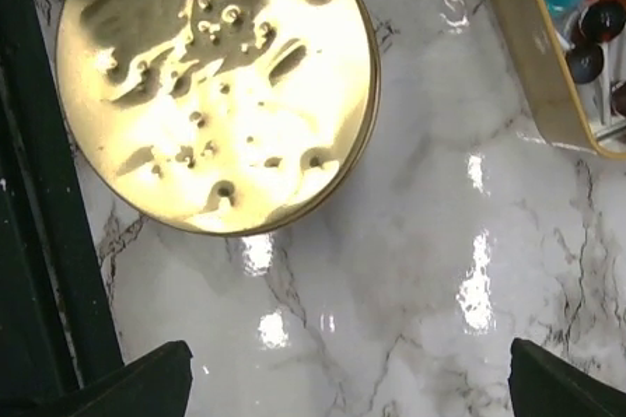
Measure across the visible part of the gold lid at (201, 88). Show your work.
Physical size ≈ 8.2 cm
Edge pixels: (59, 88), (377, 88)
Apparent size = 377 - 59 = 318 px
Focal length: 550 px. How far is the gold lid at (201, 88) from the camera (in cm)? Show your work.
Depth = focal length × physical size / apparent size = 550 × 8.2 / 318 = 14.2 cm
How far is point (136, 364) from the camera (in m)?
0.124
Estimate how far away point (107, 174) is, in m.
0.144
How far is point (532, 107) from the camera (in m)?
0.200
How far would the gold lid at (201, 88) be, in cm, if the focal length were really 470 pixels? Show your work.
Depth = focal length × physical size / apparent size = 470 × 8.2 / 318 = 12.1 cm
